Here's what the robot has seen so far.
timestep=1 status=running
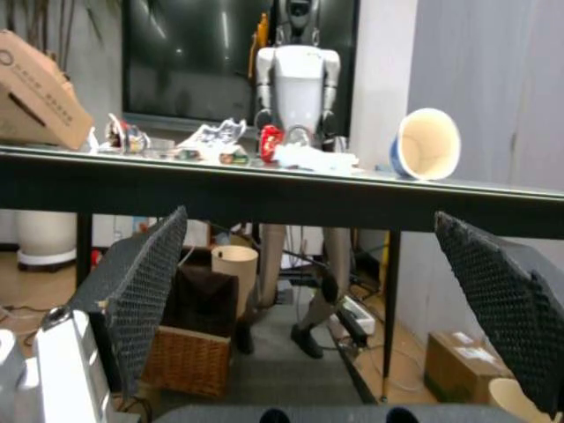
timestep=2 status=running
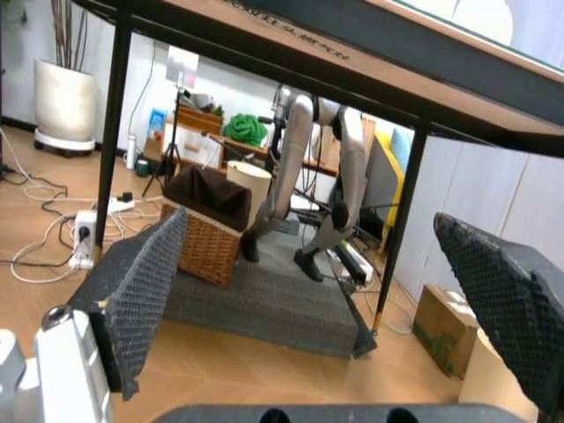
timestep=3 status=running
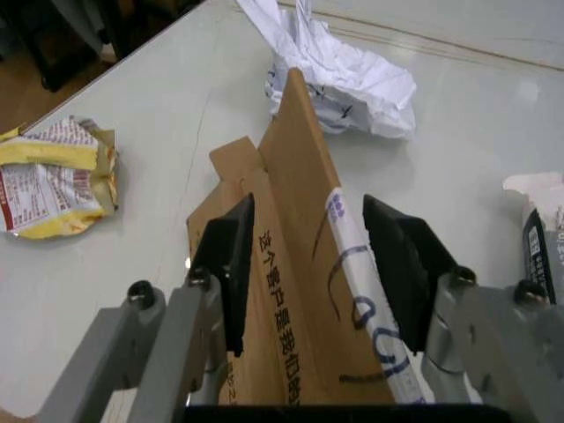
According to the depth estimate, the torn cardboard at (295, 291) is 0.5 feet from the camera.
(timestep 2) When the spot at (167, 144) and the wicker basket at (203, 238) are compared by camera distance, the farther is the spot at (167, 144).
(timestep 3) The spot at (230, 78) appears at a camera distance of 1.0 feet.
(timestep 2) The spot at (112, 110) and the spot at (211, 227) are 1.5 feet apart.
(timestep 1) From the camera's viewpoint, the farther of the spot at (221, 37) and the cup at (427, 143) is the spot at (221, 37).
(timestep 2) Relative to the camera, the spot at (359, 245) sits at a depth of 7.8 feet.
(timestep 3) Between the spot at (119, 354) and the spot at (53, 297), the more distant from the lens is the spot at (53, 297).
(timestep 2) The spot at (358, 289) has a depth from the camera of 5.6 feet.
